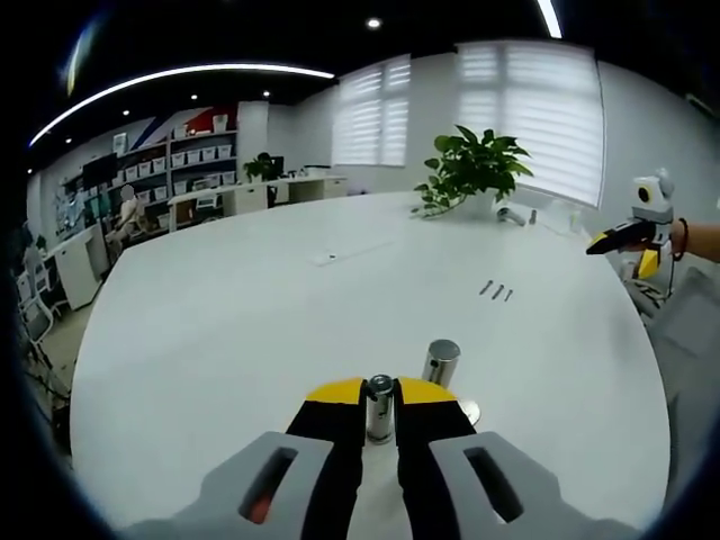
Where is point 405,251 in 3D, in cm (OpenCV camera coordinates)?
(5.6, -4.4, 45.9)

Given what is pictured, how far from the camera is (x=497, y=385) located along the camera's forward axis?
6.84 inches

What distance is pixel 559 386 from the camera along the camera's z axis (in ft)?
0.52

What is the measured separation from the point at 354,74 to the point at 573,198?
376.2 cm

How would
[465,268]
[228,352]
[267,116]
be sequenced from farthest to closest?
[267,116] → [465,268] → [228,352]

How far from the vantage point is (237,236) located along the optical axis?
52.1 cm

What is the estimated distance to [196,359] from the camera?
173 mm

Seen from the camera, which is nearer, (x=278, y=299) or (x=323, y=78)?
(x=278, y=299)

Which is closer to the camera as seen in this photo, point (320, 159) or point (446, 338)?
point (446, 338)

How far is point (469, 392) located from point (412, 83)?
348.8cm

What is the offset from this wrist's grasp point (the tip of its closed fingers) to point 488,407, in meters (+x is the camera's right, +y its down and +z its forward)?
(0.086, 0.049, 0.038)

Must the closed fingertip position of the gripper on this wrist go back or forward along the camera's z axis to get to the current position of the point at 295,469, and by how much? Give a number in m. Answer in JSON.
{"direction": "back", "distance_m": 0.072}

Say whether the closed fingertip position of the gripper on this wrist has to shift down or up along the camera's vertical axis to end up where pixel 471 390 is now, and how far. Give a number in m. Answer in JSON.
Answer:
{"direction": "down", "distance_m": 0.040}

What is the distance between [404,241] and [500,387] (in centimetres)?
38.7

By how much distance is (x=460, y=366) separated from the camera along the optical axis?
19.8 centimetres

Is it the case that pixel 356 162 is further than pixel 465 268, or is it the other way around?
pixel 356 162

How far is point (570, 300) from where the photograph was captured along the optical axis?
0.30m

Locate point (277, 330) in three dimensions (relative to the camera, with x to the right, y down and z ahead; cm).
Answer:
(-10.5, 5.9, 23.1)

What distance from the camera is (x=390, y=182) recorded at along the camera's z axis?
3170 millimetres

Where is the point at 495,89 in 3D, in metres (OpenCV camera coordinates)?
(1.285, -1.993, 1.741)

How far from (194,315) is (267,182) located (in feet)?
9.42

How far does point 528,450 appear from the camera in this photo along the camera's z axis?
11.1 cm

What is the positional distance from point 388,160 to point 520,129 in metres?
1.86

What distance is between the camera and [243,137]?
377.4 cm

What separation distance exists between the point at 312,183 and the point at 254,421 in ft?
11.28

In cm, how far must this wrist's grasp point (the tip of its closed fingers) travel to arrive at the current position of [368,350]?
10.2

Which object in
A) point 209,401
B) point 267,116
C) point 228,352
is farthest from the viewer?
point 267,116
